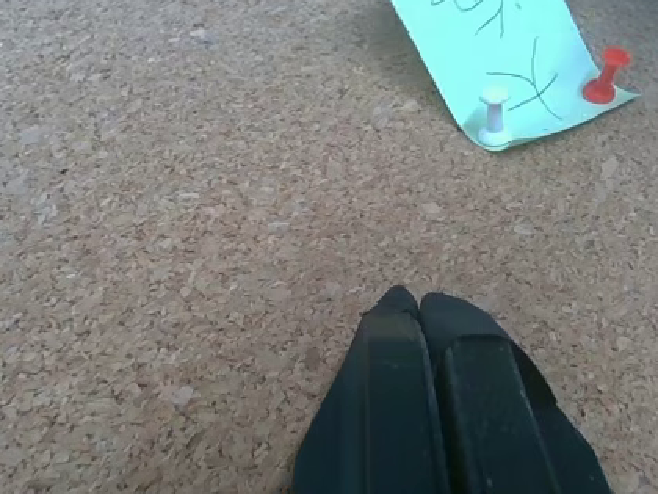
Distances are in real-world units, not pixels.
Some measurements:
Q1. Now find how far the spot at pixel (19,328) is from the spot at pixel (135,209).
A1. 3.1 cm or so.

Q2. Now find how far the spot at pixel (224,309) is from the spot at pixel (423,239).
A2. 4.1 cm or so.

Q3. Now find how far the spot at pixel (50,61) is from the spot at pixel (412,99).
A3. 8.8 cm or so.

